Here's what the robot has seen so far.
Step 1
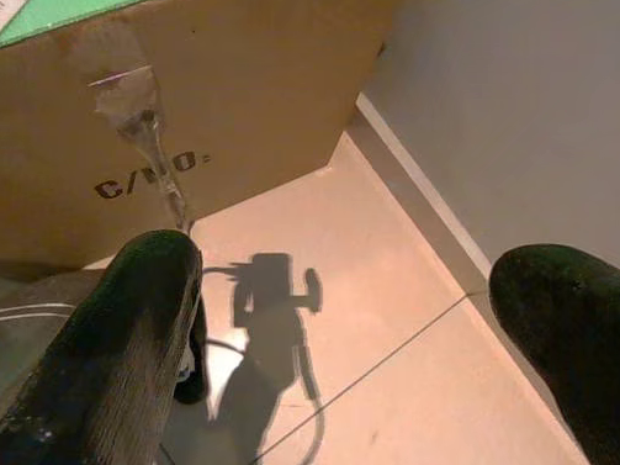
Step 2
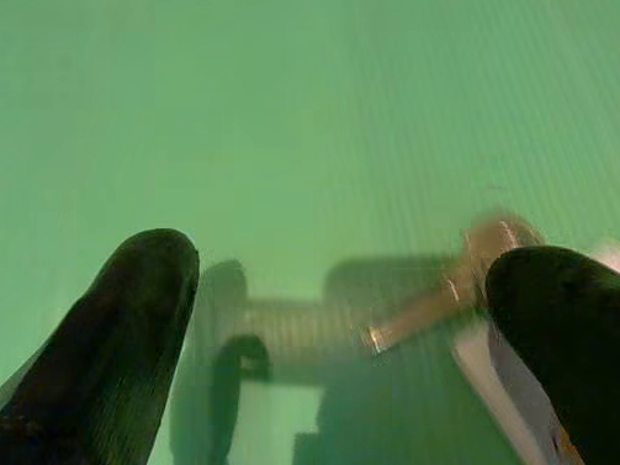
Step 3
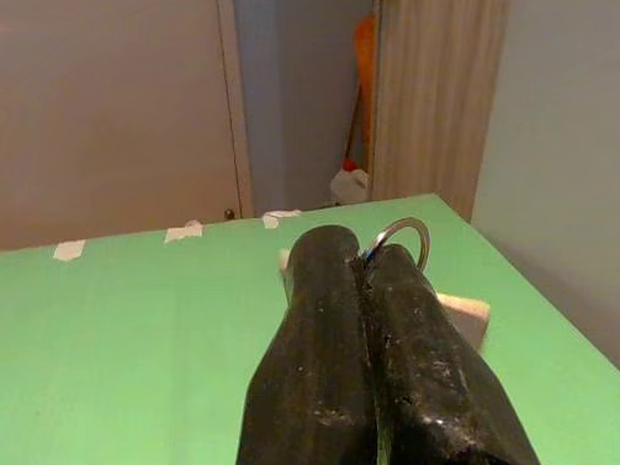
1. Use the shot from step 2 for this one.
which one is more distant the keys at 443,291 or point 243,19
Point 243,19
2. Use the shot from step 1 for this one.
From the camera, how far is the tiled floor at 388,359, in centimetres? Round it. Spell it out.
Seventy-four centimetres
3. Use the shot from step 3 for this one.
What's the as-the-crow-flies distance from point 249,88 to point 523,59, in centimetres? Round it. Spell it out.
Seventy-eight centimetres
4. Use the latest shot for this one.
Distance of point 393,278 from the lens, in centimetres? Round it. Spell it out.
Eight centimetres
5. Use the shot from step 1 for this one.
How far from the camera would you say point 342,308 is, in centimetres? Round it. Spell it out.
Seventy-five centimetres
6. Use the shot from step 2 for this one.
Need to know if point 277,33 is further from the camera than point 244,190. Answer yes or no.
Yes
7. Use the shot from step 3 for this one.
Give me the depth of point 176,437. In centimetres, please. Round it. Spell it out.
Thirty-six centimetres
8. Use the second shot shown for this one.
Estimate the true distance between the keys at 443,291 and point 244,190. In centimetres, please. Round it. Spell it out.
Six centimetres
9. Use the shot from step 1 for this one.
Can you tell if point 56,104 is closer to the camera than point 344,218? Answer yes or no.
Yes
